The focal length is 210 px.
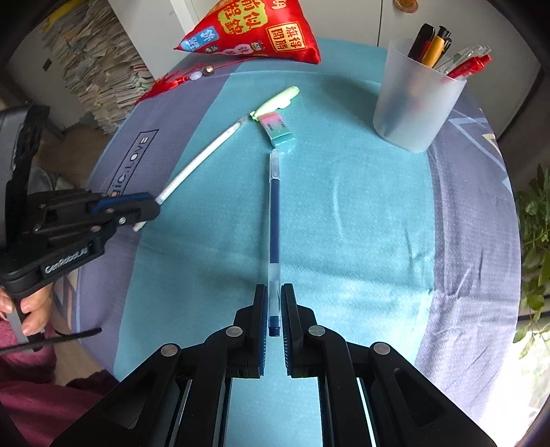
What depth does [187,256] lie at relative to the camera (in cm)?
16.0

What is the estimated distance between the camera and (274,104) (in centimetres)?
19.2

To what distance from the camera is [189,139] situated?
204 mm

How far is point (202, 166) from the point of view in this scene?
7.37 inches

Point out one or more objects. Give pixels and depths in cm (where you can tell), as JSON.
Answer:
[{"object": "blue pen", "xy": [274, 220], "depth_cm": 15.2}, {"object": "green plant", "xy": [536, 241]}]

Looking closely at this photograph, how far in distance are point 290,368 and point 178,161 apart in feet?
0.683

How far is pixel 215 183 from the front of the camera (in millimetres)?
178

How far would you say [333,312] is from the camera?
0.432ft

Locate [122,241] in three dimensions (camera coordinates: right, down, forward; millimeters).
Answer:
(-152, 6, 175)

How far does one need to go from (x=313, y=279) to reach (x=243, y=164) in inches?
4.53

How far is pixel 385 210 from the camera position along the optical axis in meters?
0.149

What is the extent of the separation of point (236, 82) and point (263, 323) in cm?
28.5

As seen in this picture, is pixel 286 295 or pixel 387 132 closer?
pixel 286 295

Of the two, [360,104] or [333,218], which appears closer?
[333,218]

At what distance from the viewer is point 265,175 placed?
0.571 feet

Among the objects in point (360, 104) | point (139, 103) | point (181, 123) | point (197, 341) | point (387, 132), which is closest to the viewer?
point (197, 341)

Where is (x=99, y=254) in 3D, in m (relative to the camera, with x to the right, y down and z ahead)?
(-0.110, 0.013, 0.101)

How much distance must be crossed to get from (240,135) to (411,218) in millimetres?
174
